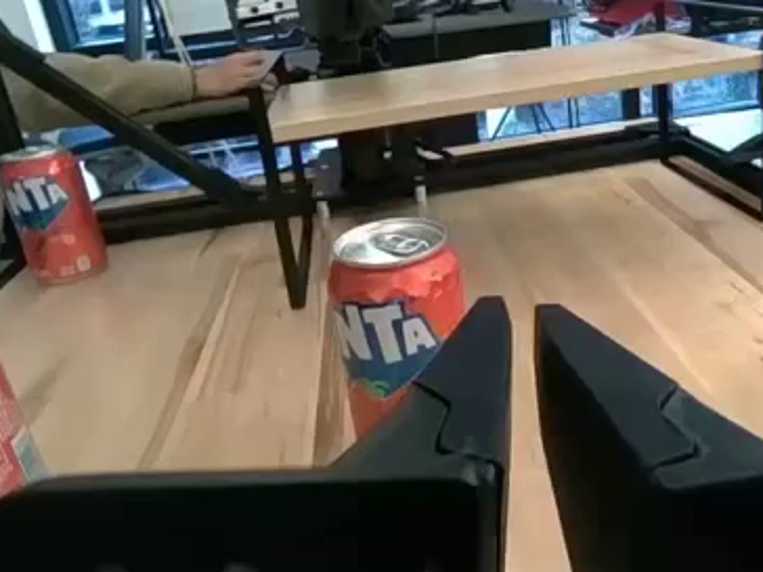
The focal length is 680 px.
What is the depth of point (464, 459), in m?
0.059
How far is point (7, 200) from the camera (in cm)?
61.3
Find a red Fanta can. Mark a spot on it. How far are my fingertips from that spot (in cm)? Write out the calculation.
Where the fingertips would meet: at (538, 326), depth ≈ 10.9 cm
Red Fanta can: at (47, 195), depth ≈ 60.5 cm
Forward = object depth - fingertip depth = 60.5 - 10.9 = 49.6 cm
Right of the fingertips ≈ -39.2 cm
Down from the fingertips ≈ -3.1 cm
Straight-line distance = √(forward² + right² + down²) = √(49.6² + (-39.2)² + (-3.1)²) = 63.3 cm
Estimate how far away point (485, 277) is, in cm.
55.6
